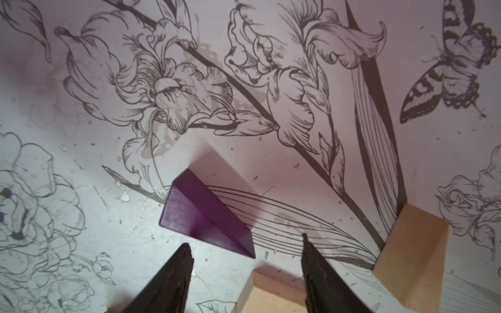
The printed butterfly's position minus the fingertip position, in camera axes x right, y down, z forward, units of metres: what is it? (0.146, -0.098, 0.033)
